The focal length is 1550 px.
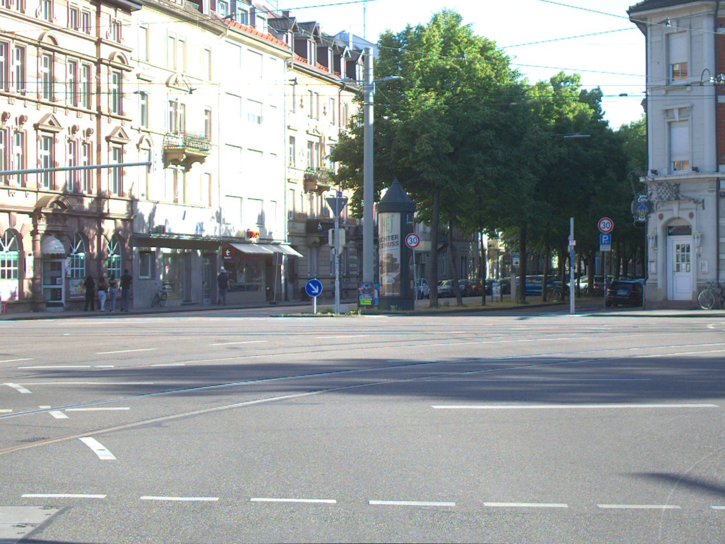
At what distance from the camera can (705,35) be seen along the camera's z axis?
56.7 m

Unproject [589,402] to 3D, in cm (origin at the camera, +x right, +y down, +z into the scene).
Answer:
(239, 136, 1630)

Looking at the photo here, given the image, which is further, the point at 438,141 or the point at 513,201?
the point at 513,201

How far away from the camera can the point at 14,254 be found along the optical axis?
6409 centimetres

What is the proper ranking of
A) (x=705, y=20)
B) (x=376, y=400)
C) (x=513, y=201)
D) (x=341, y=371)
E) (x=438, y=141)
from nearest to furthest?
(x=376, y=400), (x=341, y=371), (x=705, y=20), (x=438, y=141), (x=513, y=201)

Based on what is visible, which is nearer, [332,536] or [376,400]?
[332,536]

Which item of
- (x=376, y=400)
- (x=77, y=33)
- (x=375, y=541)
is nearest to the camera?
(x=375, y=541)

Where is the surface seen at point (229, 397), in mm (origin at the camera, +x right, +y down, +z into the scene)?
(-1400, 1315, 16360)

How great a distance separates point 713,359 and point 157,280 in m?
56.1

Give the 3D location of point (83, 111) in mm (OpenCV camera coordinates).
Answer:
(-12487, -7117, 69447)

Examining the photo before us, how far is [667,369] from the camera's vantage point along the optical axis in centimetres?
2081

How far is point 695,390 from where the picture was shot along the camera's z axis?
17.8m

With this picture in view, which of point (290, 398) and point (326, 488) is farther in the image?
point (290, 398)

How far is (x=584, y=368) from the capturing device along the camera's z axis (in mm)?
21064

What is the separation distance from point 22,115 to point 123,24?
10.8m

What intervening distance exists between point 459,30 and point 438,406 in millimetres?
54417

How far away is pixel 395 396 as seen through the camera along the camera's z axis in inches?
657

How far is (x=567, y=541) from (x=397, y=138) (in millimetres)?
59226

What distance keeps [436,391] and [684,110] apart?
4247cm

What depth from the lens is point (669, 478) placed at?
35.7 ft

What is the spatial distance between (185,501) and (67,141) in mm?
60501

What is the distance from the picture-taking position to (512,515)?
919cm

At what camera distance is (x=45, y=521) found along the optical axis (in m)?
8.60
